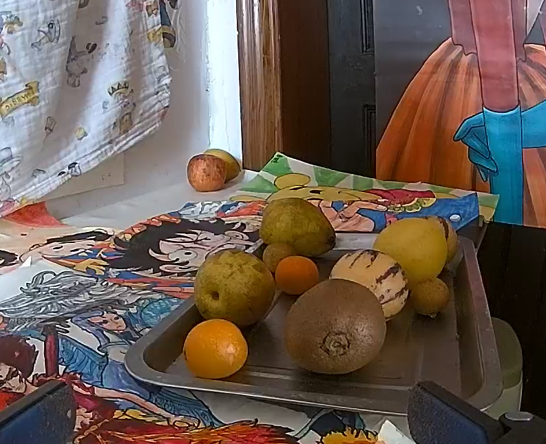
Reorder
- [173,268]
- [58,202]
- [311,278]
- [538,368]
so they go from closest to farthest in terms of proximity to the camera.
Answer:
[311,278] < [173,268] < [58,202] < [538,368]

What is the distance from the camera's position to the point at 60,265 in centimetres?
44.5

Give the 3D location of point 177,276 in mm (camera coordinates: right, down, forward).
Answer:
(-83, 47, 443)

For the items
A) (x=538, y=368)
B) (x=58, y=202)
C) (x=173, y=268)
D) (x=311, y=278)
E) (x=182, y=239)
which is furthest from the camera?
(x=538, y=368)

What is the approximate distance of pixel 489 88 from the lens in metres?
0.89

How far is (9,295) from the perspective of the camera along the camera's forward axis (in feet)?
1.25

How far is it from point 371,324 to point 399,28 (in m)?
0.83

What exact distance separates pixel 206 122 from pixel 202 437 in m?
0.74

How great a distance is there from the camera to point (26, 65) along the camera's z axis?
1.749 feet

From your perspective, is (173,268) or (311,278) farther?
(173,268)

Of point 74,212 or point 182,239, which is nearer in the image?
point 182,239

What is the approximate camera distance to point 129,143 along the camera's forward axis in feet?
2.32

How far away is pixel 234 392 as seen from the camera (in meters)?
0.24

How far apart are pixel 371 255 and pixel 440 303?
60 millimetres

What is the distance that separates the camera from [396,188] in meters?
0.78

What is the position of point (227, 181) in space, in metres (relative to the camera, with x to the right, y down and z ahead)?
(-0.074, -0.067, 0.848)

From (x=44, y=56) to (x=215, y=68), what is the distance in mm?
383

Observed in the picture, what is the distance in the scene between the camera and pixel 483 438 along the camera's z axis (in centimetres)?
8.7

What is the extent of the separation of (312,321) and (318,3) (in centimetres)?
84.9

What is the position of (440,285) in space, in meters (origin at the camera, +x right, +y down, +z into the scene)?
(0.115, 0.042, 0.339)

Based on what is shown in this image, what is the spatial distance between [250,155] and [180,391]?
66.8 cm

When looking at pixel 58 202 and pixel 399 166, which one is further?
pixel 399 166

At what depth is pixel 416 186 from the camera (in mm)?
774
